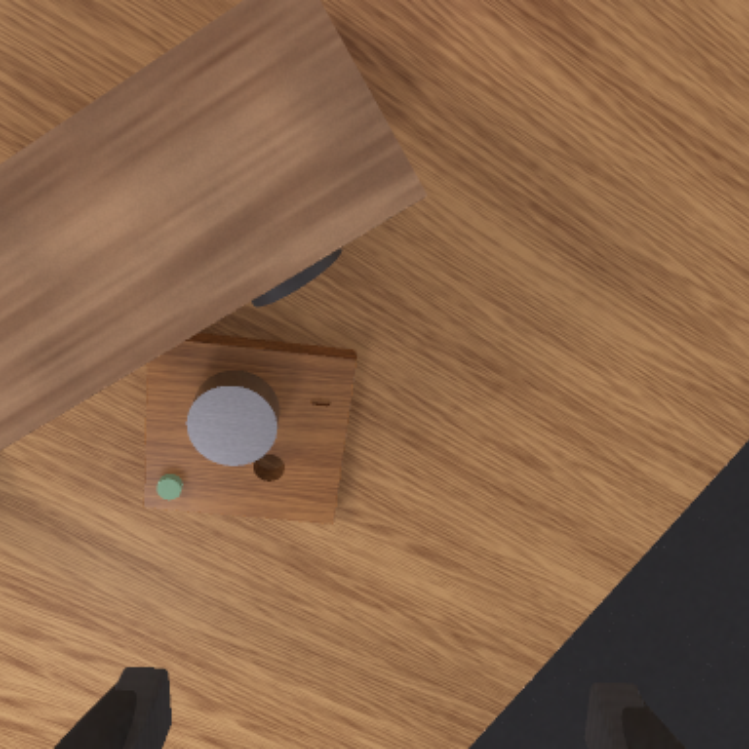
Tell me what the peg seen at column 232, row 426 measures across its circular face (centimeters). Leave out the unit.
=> 5
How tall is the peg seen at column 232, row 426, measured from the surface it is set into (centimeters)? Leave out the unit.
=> 2
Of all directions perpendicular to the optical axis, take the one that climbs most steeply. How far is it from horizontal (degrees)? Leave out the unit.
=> 23
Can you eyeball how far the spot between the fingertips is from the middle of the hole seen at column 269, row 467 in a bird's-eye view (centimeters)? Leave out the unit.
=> 15
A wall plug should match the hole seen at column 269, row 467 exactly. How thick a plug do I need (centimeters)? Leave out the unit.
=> 2
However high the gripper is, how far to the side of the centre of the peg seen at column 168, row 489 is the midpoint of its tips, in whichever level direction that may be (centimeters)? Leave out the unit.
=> 19
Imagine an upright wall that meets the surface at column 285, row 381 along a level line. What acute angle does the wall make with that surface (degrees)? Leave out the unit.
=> 90
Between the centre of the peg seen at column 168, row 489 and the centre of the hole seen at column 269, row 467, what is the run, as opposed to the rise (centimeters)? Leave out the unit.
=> 6
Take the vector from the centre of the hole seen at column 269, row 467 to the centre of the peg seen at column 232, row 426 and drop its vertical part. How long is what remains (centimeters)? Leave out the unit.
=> 4
